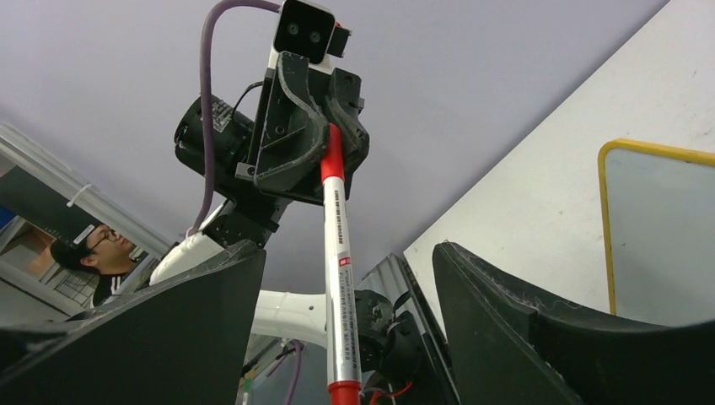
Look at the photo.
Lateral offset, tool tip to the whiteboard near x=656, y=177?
Something like 19.2 cm to the right.

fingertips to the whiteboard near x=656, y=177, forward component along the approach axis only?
About 7.5 cm, forward only.

